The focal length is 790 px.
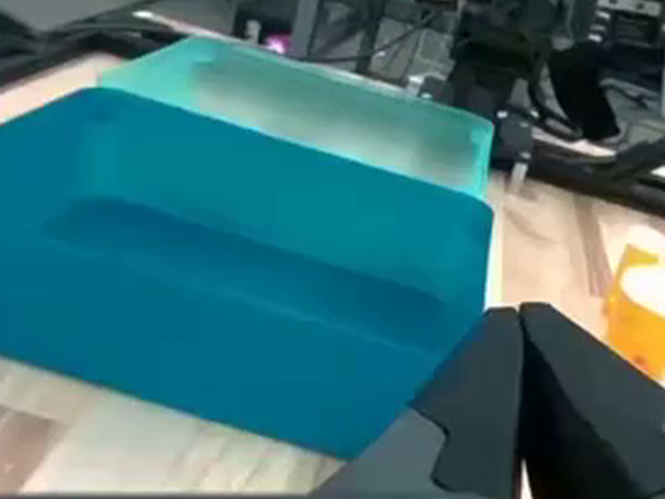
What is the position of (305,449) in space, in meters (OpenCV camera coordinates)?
(-0.010, 0.086, 0.351)

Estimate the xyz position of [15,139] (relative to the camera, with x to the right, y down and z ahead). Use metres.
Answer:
(-0.159, -0.057, 0.424)

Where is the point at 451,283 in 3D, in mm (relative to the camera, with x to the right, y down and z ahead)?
(75, 21, 488)

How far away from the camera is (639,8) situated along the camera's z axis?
0.55 meters

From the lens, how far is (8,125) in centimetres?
41.8

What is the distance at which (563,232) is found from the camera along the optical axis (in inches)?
25.37

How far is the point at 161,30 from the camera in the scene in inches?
32.86

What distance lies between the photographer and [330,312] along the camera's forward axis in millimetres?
457

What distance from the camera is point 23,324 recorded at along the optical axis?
13.90 inches

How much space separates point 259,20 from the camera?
2.96 metres

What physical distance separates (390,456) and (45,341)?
316 mm

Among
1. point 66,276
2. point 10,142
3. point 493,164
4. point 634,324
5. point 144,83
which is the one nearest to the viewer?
point 66,276

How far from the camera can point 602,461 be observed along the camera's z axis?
0.06 meters

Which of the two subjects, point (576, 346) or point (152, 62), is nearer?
point (576, 346)

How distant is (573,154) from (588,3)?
0.27m

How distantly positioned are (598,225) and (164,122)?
0.39 meters

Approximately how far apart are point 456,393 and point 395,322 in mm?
386

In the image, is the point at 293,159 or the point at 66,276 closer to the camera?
the point at 66,276

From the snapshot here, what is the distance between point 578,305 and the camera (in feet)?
1.74

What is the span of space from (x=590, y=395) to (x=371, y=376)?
256mm

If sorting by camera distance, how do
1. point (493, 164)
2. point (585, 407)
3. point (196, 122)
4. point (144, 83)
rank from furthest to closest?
point (493, 164)
point (144, 83)
point (196, 122)
point (585, 407)

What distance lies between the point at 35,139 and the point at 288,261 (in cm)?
15.8
